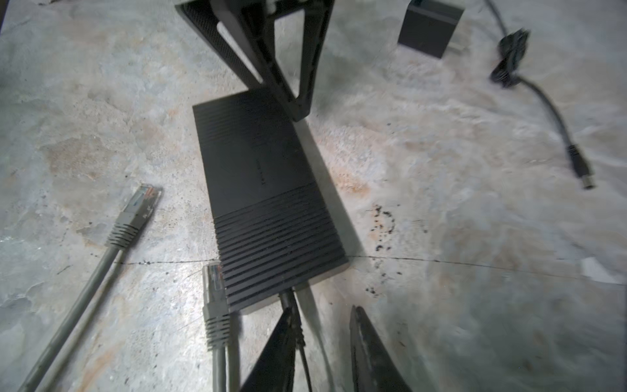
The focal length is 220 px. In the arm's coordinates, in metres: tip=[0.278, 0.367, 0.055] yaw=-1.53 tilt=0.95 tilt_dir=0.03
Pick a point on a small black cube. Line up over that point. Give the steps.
Small black cube: at (428, 27)
Spot straight below the gripper: (318, 318)
Offset right in the picture ≈ 0.105 m
Offset up in the picture ≈ 0.231 m
Picture right, in the arm's axes = (cos(yaw), sin(yaw)) = (cos(-1.53), sin(-1.53)) = (0.041, -0.999)
Picture up, in the arm's axes = (-sin(yaw), cos(yaw)) = (0.999, 0.041)
Move = offset right × picture right + offset up × picture up = 0.105 × (0.041, -0.999) + 0.231 × (0.999, 0.041) = (0.235, -0.095) m
New position = tip + move = (0.278, 0.367) + (0.235, -0.095) = (0.513, 0.272) m
Distance to move = √(0.235² + (-0.095)²) = 0.253 m
Already lined up (within 0.02 m)? 0.253 ≥ 0.02, so no
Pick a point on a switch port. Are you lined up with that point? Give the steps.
Switch port: at (287, 291)
Spot straight below the gripper: (318, 318)
Offset right in the picture ≈ -0.017 m
Offset up in the picture ≈ 0.012 m
Picture right, in the arm's axes = (cos(yaw), sin(yaw)) = (cos(-1.53), sin(-1.53)) = (0.041, -0.999)
Picture up, in the arm's axes = (-sin(yaw), cos(yaw)) = (0.999, 0.041)
Move = offset right × picture right + offset up × picture up = -0.017 × (0.041, -0.999) + 0.012 × (0.999, 0.041) = (0.011, 0.017) m
New position = tip + move = (0.278, 0.367) + (0.011, 0.017) = (0.289, 0.384) m
Distance to move = √(0.011² + 0.017²) = 0.02025 m
Lined up (within 0.02 m)? 0.02025 ≥ 0.02, so no
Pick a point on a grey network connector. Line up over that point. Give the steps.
Grey network connector: at (214, 282)
Spot straight below the gripper: (318, 318)
Offset right in the picture ≈ -0.060 m
Offset up in the picture ≈ 0.017 m
Picture right, in the arm's axes = (cos(yaw), sin(yaw)) = (cos(-1.53), sin(-1.53)) = (0.041, -0.999)
Picture up, in the arm's axes = (-sin(yaw), cos(yaw)) = (0.999, 0.041)
Move = offset right × picture right + offset up × picture up = -0.060 × (0.041, -0.999) + 0.017 × (0.999, 0.041) = (0.015, 0.061) m
New position = tip + move = (0.278, 0.367) + (0.015, 0.061) = (0.293, 0.428) m
Distance to move = √(0.015² + 0.061²) = 0.063 m
Already lined up (within 0.02 m)? 0.063 ≥ 0.02, so no
